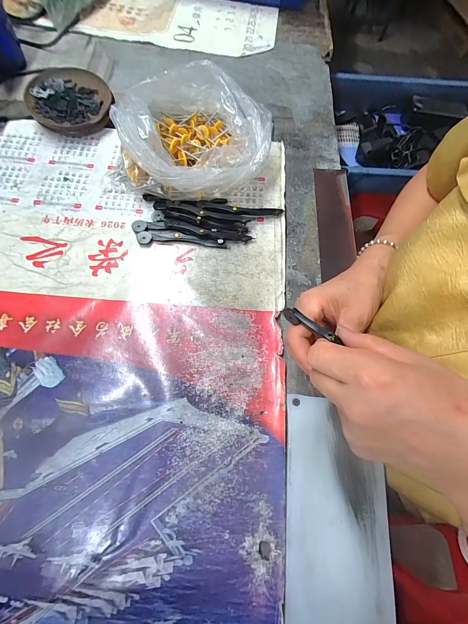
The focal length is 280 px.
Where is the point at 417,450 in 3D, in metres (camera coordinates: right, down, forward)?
(0.106, 0.080, 0.163)

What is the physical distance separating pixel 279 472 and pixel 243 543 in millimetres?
67

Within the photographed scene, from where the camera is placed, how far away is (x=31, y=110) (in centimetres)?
39.4

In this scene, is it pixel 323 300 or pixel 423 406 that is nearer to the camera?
pixel 423 406

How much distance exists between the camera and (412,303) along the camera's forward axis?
9.44 inches

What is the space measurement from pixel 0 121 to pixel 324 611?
2.284 feet

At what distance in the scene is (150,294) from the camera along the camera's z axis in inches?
13.46

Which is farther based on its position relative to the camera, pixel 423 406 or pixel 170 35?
pixel 170 35

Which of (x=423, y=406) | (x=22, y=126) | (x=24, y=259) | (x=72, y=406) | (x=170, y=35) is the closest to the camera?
(x=423, y=406)

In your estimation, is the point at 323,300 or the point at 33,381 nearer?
the point at 323,300

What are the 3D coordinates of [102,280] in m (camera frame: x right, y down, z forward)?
(-0.161, -0.038, 0.345)

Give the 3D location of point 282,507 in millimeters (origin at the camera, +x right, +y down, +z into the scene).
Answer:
(45, 183, 266)

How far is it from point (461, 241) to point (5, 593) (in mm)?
469

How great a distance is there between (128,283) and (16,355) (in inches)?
5.53

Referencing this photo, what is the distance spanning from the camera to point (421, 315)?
234mm

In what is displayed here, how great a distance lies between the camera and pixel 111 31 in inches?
19.53

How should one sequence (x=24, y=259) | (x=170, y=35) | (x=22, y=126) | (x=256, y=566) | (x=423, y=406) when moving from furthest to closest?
(x=170, y=35) > (x=22, y=126) > (x=24, y=259) > (x=256, y=566) > (x=423, y=406)

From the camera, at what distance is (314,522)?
10.30 inches

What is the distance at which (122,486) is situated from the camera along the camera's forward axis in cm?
27.1

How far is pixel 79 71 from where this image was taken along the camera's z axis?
0.422 m

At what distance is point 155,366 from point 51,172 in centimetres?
31.4

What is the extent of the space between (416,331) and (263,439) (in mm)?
177

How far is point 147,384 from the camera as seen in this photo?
0.304m
